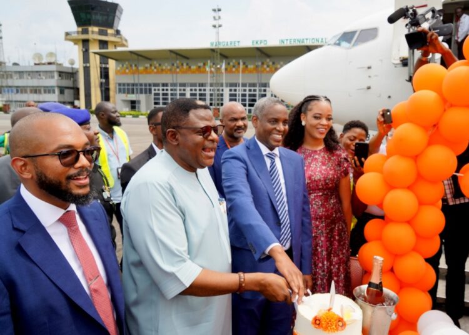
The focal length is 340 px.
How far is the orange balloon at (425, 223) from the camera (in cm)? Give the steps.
Endpoints: (410, 222), (445, 222)
Real span ≈ 27.1 cm
Span in pixels = 445 − 410 = 35 px
Distance = focal length × real span / span in pixels = 340 × 27.1 / 35 = 263.3 cm
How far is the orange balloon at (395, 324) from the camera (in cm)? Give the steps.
Endpoints: (396, 313), (391, 332)
Real span ≈ 16.0 cm
Span in pixels = √((396 − 391)² + (332 − 313)²) = 20 px
Distance = focal length × real span / span in pixels = 340 × 16.0 / 20 = 272.0 cm
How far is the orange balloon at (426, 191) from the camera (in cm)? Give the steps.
Endpoints: (410, 189), (444, 190)
Real span ≈ 26.3 cm
Span in pixels = √((444 − 410)² + (190 − 189)²) = 34 px
Distance = focal length × real span / span in pixels = 340 × 26.3 / 34 = 263.0 cm
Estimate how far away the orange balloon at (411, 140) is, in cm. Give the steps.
Endpoints: (390, 140), (428, 140)
Real span ≈ 28.4 cm
Span in pixels = 428 − 390 = 38 px
Distance = focal length × real span / span in pixels = 340 × 28.4 / 38 = 254.1 cm
